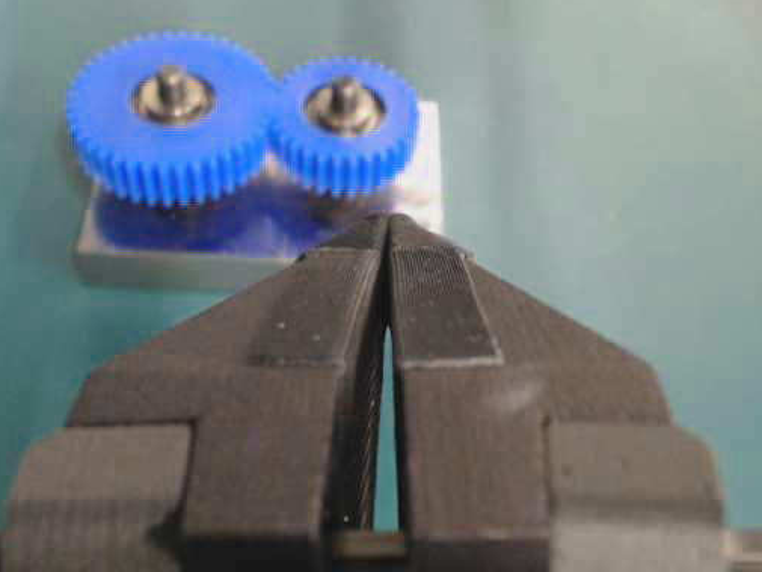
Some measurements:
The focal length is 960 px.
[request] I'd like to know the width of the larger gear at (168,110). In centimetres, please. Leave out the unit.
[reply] 8
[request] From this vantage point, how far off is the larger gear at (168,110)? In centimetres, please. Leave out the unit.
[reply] 39
